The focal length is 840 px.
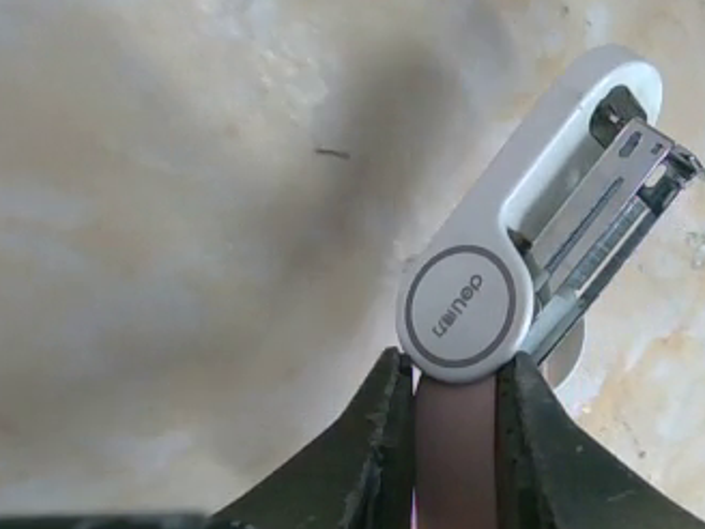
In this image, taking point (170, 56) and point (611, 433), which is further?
point (611, 433)

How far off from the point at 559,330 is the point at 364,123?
5.9 centimetres

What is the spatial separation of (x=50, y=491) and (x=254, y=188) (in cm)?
6.5

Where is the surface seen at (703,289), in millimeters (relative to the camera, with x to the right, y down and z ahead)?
(101, 7, 231)

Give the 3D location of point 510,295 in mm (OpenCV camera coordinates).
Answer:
(26, 5, 136)

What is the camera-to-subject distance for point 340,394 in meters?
0.180

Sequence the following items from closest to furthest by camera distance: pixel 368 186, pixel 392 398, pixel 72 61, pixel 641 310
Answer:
pixel 392 398 < pixel 72 61 < pixel 368 186 < pixel 641 310

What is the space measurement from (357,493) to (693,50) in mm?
172

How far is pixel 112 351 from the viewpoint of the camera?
155 mm

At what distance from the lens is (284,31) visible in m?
0.159

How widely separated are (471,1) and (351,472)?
0.386 feet

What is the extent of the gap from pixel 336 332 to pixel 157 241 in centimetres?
4.2

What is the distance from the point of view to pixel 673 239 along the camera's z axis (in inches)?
8.68

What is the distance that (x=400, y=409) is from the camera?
116 mm

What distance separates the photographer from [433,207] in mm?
181

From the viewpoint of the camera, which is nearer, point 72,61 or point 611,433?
point 72,61

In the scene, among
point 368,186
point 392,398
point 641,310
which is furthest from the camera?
point 641,310

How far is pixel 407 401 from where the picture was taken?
0.120 m

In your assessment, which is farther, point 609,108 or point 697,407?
point 697,407

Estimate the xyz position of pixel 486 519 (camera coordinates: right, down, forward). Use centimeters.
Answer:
(2.1, 3.9, 12.8)

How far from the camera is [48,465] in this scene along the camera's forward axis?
0.154m

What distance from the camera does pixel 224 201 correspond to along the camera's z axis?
6.29 inches
